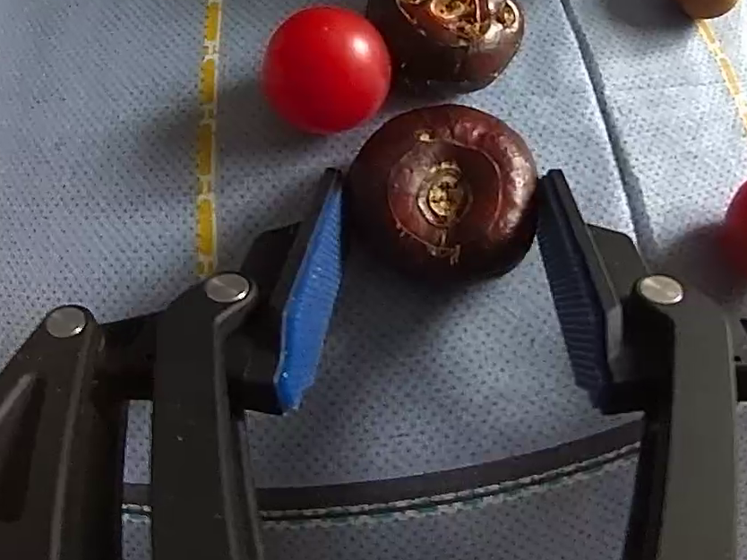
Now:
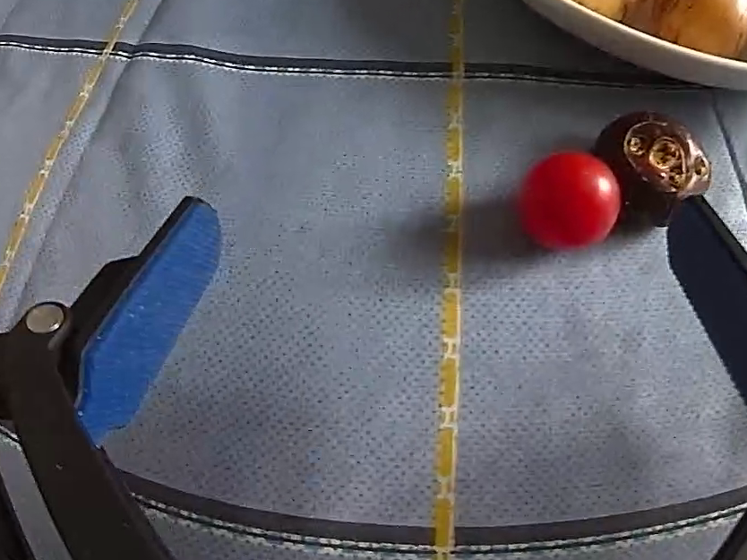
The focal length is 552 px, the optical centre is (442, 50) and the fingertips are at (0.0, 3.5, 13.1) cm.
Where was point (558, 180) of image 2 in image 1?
[303, 45]
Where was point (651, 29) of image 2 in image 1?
out of view
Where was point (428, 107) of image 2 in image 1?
out of view
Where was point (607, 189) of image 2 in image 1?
[366, 50]
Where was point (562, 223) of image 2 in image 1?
[312, 98]
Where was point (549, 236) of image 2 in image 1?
[302, 117]
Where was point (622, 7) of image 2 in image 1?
out of view
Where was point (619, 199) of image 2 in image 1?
[388, 61]
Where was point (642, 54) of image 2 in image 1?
out of view
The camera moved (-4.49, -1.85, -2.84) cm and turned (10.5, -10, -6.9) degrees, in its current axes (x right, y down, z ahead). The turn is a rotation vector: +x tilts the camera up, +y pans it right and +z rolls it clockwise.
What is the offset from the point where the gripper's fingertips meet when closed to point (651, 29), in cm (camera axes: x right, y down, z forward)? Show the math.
In image 1: out of view, so can't triangulate
Depth by eye ≈ 21.5 cm
Right of the camera ≈ 8.6 cm
Down from the camera ≈ -0.9 cm
From the fingertips = (right, down, depth) - fingertips = (8.6, -0.9, 21.5) - (0.0, 3.5, 13.1) = (8.6, -4.4, 8.4) cm
Between the fingers? no
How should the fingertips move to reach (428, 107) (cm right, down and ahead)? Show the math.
In image 1: out of view, so can't triangulate
Depth by eye ≈ 20.3 cm
Right of the camera = (x - centre x) · depth / focal length = (428 - 442) · 20.3 / 552 = -0.5 cm
Down from the camera = (y - centre y) · depth / focal length = (107 - 50) · 20.3 / 552 = 2.1 cm
From the fingertips = (right, down, depth) - fingertips = (-0.5, 2.1, 20.3) - (0.0, 3.5, 13.1) = (-0.5, -1.4, 7.2) cm
Between the fingers? no
